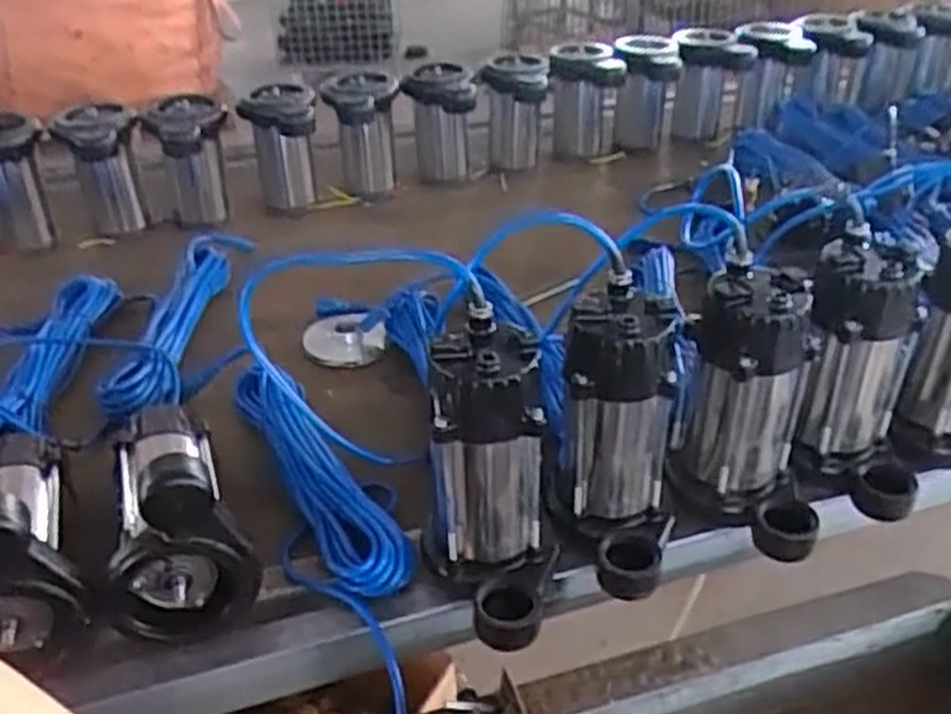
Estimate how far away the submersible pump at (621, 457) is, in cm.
76.6
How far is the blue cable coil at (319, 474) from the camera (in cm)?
87.9
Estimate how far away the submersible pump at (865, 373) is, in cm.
83.7
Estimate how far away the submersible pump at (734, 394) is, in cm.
80.3
